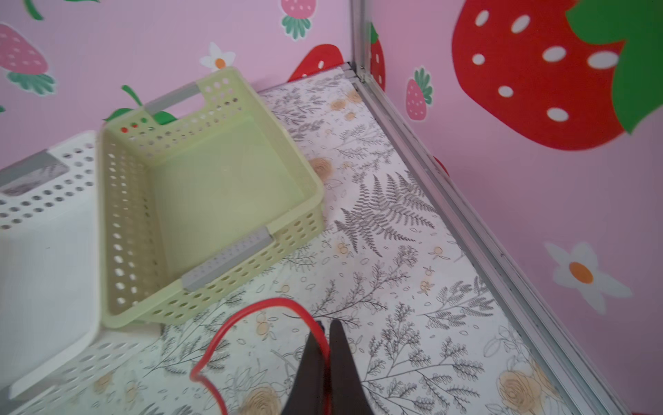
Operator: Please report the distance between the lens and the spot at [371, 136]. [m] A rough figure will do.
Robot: 0.36 metres
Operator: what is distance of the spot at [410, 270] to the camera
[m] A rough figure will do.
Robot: 0.25 metres
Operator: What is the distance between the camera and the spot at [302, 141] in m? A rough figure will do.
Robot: 0.38 metres
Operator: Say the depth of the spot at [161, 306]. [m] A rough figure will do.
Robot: 0.20 metres
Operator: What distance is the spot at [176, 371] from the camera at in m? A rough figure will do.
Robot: 0.24 metres
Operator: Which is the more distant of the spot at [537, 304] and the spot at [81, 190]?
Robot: the spot at [81, 190]
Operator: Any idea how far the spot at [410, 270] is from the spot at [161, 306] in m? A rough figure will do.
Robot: 0.24 metres
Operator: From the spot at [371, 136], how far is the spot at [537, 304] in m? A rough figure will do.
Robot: 0.28 metres
